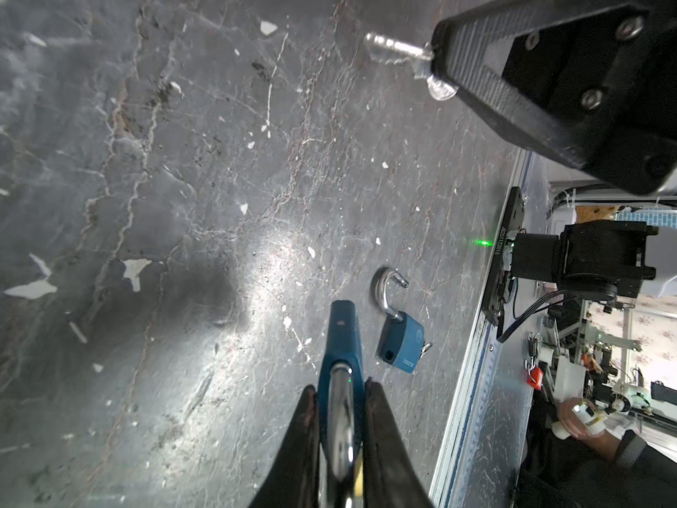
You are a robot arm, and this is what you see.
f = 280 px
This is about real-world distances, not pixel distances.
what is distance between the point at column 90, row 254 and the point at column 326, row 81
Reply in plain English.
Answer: I'd say 130 millimeters.
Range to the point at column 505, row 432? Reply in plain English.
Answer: Roughly 553 millimeters from the viewpoint.
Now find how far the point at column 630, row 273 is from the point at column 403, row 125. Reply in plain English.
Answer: ~300 millimeters
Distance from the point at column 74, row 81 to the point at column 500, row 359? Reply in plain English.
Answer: Straight line: 561 millimeters.
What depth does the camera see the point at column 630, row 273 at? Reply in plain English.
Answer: The depth is 300 millimeters.
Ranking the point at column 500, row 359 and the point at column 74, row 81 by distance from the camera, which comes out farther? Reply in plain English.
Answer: The point at column 500, row 359 is more distant.
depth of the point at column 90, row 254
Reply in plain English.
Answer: About 92 millimeters from the camera.
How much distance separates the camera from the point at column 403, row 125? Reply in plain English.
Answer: 210 millimeters, roughly.
